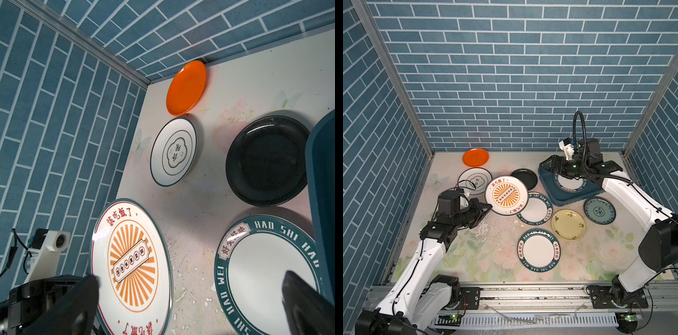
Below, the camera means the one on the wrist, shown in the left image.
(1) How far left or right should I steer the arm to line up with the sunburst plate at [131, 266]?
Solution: left 7.2 cm
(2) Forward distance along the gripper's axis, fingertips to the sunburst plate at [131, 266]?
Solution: 11.7 cm
